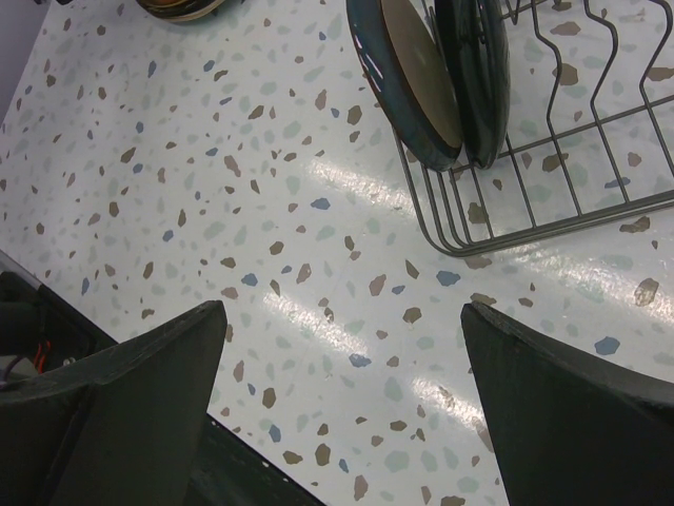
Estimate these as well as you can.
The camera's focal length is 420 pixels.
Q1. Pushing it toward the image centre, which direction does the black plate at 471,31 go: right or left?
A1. Left.

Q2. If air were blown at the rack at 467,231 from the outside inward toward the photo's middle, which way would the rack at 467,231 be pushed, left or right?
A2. Left.

